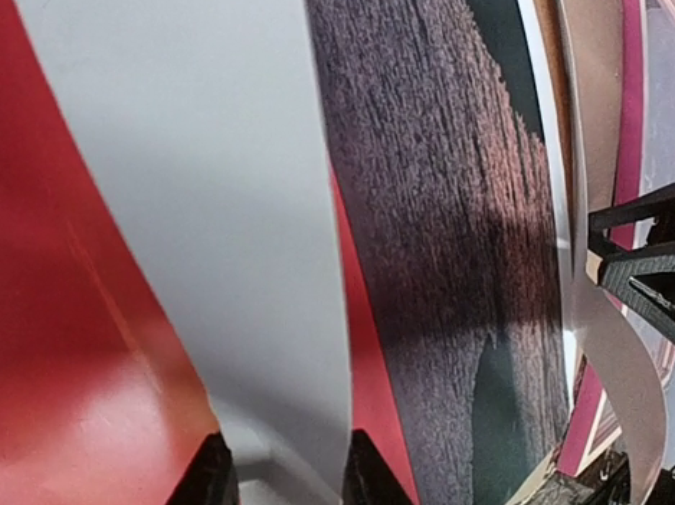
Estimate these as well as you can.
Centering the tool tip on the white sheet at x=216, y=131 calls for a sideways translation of 2 cm to the left.
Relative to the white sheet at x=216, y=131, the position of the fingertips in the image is lower.
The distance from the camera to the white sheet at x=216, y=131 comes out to 12 cm.
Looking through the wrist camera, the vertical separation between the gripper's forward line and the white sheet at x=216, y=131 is 5 cm up.
